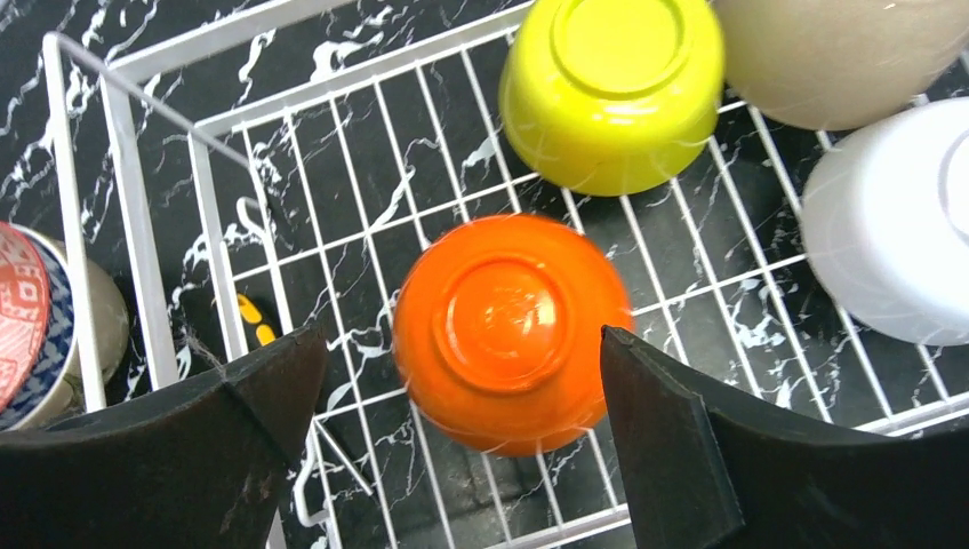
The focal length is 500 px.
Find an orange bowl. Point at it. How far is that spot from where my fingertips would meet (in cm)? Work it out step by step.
Where the fingertips would meet: at (459, 338), depth ≈ 14.9 cm
Orange bowl: at (513, 294), depth ≈ 19.7 cm
Forward = object depth - fingertip depth = 19.7 - 14.9 = 4.8 cm
Right of the fingertips ≈ 1.9 cm
Down from the fingertips ≈ -1.2 cm
Distance = sqrt(forward^2 + right^2 + down^2) = sqrt(4.8^2 + 1.9^2 + (-1.2)^2) = 5.3 cm
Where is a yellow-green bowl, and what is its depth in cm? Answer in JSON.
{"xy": [610, 88], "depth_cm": 20.7}
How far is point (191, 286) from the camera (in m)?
0.316
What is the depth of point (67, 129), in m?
0.181
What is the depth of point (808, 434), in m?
0.065
